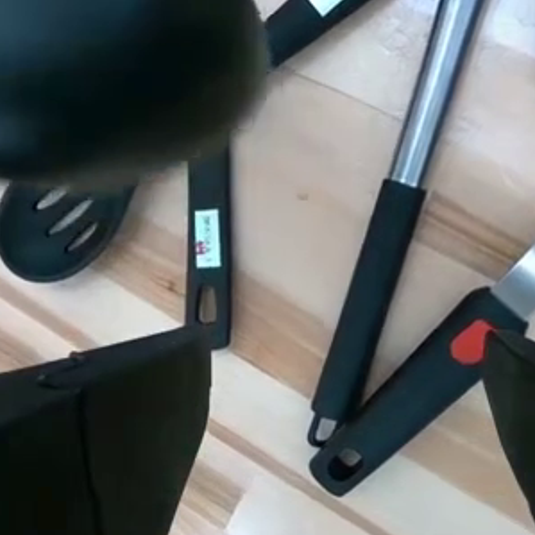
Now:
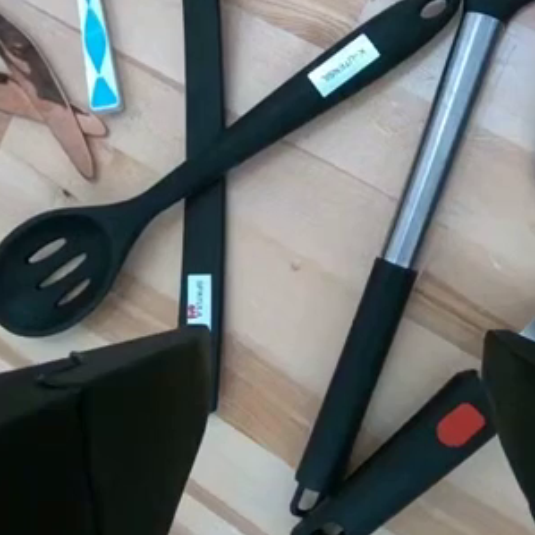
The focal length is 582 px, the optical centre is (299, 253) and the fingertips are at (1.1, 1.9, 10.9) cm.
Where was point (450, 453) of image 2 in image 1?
[464, 373]
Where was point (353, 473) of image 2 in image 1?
[369, 398]
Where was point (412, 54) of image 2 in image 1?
out of view
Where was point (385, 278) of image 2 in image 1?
[393, 203]
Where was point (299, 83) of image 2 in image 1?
[297, 3]
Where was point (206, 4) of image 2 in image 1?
out of view
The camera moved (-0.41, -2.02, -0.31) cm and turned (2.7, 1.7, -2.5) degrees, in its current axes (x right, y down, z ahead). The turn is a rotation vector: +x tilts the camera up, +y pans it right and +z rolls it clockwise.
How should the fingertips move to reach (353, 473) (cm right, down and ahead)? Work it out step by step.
In image 1: (369, 398)
Lens distortion: small
Without the rotation = (369, 398) rotated by (-2.7, -1.7, 2.5) degrees = (345, 430)
Parallax in y = 430 - 473 = -43 px
Pixels from centre = 430 - 253 = 177 px
Depth = (focal length × move down - pixels from centre × move ahead) / parallax = (582 × (-2.02) - 177 × (-0.31)) / (-43) = (-1175.64 - (-54.87)) / (-43) = -1120.77 / (-43) = 26.1 cm
Right of the camera = (x - centre x) × depth / focal length = (353 - 299) × 26.1 / 582 = 2.4 cm
Down from the camera = (y - centre y) × depth / focal length = (473 - 253) × 26.1 / 582 = 9.9 cm
From the fingertips = (right, down, depth) - fingertips = (2.4, 9.9, 26.1) - (1.1, 1.9, 10.9) = (1.3, 8.0, 15.2) cm
Would the fingertips close on that exact spot? no
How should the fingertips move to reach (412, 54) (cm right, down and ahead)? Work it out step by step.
In image 1: out of view, so can't triangulate
Estimated depth ≈ 24.9 cm
Right of the camera = (x - centre x) × depth / focal length = (412 - 299) × 24.9 / 582 = 4.8 cm
Down from the camera = (y - centre y) × depth / focal length = (54 - 253) × 24.9 / 582 = -8.5 cm
From the fingertips = (right, down, depth) - fingertips = (4.8, -8.5, 24.9) - (1.1, 1.9, 10.9) = (3.7, -10.4, 14.0) cm
Would the fingertips close on that exact spot? no
